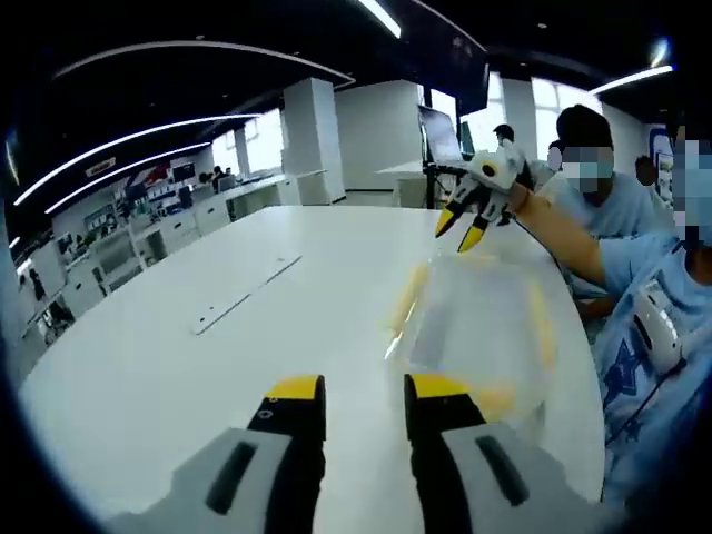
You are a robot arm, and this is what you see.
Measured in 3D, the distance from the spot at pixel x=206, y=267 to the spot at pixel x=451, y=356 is 62.3 cm.
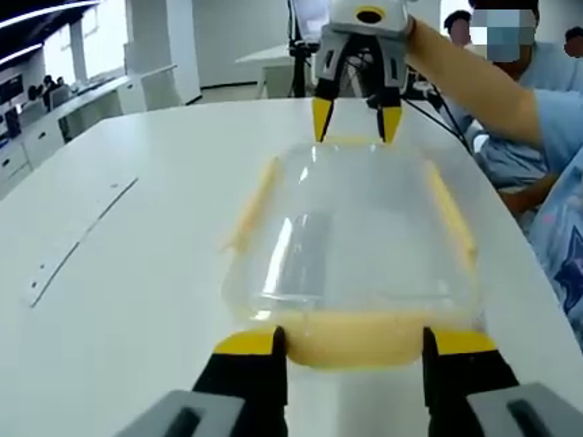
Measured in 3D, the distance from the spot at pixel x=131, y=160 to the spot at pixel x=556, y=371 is 71.2 cm.
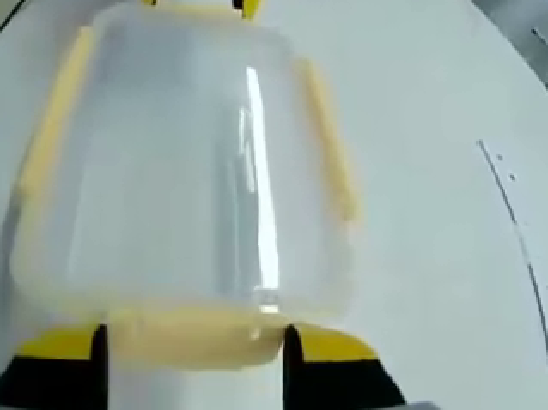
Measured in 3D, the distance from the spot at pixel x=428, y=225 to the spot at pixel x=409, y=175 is 5.2 cm.
